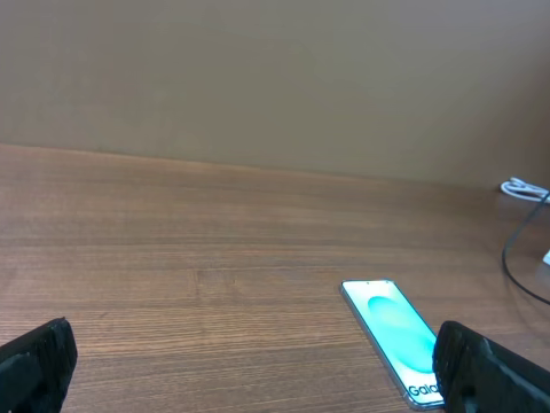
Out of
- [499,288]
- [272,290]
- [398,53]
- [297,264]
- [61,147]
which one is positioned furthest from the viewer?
[398,53]

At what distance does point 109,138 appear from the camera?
0.567 metres

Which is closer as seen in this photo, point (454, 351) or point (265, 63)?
point (454, 351)

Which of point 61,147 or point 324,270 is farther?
point 61,147

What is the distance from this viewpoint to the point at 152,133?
582mm

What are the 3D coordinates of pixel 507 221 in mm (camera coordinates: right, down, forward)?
(430, 29, 700)

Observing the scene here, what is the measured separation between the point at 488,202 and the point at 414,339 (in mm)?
530

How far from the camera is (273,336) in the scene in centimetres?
33.0

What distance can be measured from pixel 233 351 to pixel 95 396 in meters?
0.106

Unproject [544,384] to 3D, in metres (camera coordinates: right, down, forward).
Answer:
(0.046, 0.030, 0.064)

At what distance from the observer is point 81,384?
25.0cm

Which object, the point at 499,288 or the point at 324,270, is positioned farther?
the point at 499,288

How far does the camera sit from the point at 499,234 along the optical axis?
64.4cm

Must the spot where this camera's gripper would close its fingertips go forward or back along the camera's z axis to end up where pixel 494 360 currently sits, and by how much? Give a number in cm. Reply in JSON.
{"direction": "back", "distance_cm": 2.1}

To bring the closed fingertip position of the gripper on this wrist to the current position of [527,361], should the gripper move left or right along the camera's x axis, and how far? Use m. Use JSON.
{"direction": "right", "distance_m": 0.053}

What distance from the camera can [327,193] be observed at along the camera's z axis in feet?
2.061

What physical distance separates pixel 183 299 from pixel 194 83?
0.352 meters

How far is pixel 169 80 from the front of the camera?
0.548 meters

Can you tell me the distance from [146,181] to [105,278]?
209 millimetres

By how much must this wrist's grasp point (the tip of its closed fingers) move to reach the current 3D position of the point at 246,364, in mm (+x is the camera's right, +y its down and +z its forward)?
(-18, 94, 203)

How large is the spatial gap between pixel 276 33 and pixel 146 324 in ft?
1.471

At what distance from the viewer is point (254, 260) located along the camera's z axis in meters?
0.421

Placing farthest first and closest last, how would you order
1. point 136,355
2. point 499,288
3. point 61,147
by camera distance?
point 61,147 > point 499,288 > point 136,355

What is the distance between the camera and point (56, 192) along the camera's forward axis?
44.8 cm

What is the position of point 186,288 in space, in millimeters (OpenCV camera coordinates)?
(-86, 79, 356)

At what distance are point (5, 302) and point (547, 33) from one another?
0.898 meters

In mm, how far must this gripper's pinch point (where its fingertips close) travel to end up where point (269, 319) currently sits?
262
